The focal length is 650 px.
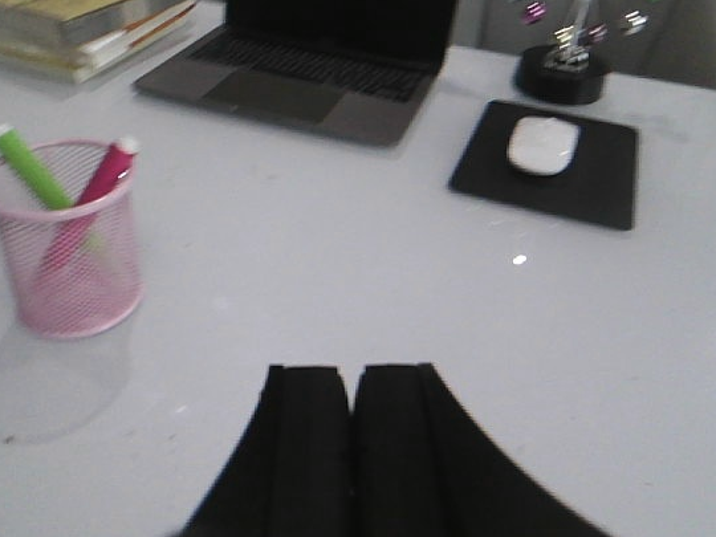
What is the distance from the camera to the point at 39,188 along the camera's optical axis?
40.4cm

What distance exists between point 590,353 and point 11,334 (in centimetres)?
38.4

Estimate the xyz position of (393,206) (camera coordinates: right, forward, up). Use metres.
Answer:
(0.031, 0.570, 0.055)

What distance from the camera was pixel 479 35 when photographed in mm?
977

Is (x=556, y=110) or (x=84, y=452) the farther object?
(x=556, y=110)

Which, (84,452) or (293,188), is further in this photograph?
(293,188)

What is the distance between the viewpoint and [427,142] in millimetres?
661

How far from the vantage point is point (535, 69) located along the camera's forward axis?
2.452 feet

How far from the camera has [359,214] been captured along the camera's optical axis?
0.56 m

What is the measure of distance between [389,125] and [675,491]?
42.0 cm

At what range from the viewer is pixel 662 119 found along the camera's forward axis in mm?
735

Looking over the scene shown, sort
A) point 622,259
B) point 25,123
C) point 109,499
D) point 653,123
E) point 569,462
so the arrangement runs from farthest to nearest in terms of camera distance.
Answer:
point 653,123
point 25,123
point 622,259
point 569,462
point 109,499

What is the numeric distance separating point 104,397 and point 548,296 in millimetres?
315

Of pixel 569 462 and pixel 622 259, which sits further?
pixel 622 259

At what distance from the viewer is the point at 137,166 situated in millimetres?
591

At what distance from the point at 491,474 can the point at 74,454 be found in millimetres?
335

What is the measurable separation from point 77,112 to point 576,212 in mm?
498

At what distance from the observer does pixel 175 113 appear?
2.208 ft

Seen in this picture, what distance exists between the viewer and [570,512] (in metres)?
0.08

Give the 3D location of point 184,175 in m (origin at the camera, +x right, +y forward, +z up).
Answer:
(-0.157, 0.585, 0.084)

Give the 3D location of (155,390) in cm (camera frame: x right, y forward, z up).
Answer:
(-12.3, 39.9, -7.4)

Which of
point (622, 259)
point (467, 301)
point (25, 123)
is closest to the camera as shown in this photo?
point (467, 301)

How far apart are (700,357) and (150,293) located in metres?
0.38
